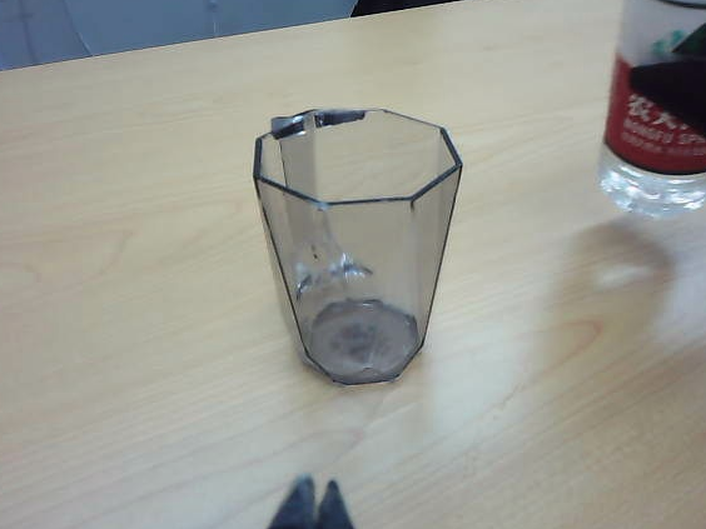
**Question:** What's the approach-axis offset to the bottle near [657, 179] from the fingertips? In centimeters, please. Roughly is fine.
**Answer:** Looks like 22 cm.

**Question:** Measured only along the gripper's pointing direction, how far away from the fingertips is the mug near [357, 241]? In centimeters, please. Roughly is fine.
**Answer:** Around 12 cm forward.

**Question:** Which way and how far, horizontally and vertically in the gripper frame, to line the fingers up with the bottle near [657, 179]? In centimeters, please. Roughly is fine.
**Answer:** Go 16 cm to the right and 2 cm down.

